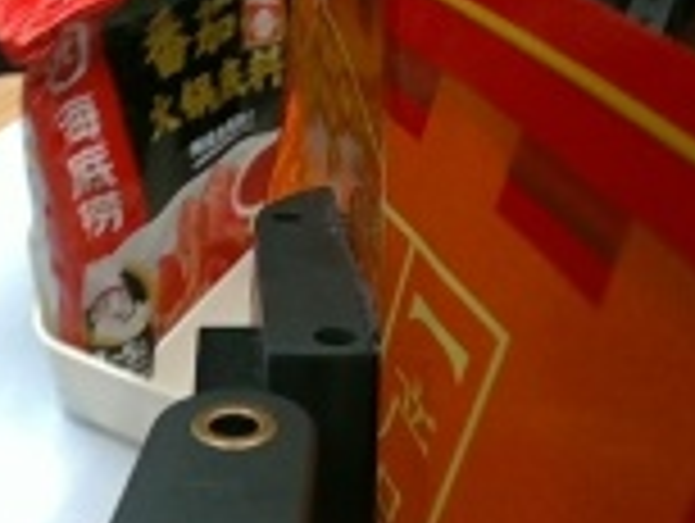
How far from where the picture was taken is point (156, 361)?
0.389 meters

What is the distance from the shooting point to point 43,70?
1.095 feet

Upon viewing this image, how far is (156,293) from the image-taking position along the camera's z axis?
41.4 cm

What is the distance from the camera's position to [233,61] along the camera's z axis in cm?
41.5

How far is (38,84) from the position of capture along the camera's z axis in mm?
335

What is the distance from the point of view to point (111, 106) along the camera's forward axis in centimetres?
37.1

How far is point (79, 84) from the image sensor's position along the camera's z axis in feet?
1.174

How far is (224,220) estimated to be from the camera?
434 mm
